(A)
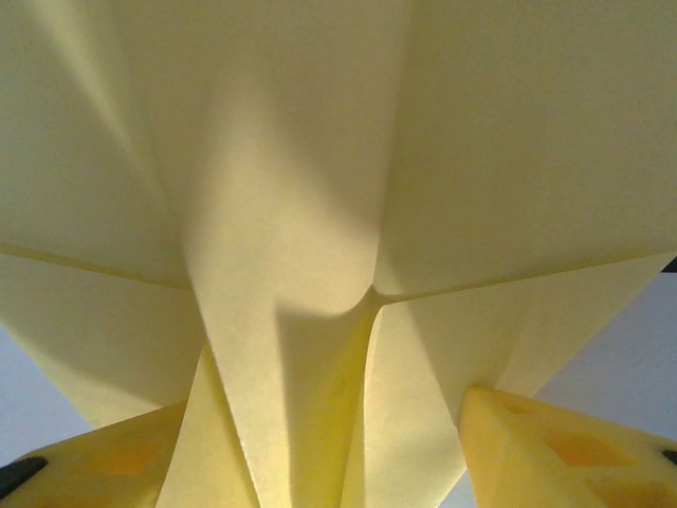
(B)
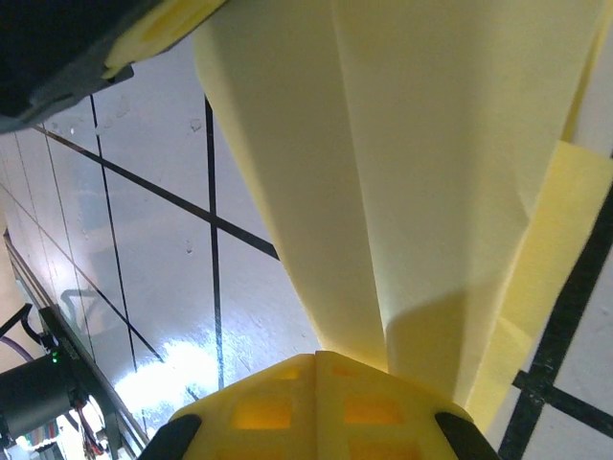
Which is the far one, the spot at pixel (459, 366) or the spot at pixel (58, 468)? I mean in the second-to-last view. That would be the spot at pixel (459, 366).
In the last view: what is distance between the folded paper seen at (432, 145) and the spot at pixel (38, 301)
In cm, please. It comes to 56.8 cm.
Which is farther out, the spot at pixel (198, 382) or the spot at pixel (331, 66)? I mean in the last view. The spot at pixel (198, 382) is the more distant one.
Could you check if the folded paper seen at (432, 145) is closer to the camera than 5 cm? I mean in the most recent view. No.
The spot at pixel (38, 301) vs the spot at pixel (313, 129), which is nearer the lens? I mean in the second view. the spot at pixel (313, 129)
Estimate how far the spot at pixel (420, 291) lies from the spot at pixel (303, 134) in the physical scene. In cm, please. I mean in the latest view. Looks like 4.4 cm.
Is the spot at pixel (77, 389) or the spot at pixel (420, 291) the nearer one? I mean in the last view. The closer one is the spot at pixel (420, 291).
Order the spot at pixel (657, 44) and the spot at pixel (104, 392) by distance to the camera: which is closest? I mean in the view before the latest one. The spot at pixel (657, 44) is the nearer one.
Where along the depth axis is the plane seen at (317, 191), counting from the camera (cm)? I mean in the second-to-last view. 7.8 cm.
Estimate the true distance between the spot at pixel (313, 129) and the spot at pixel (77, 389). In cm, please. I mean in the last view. Best guess: 39.6 cm.
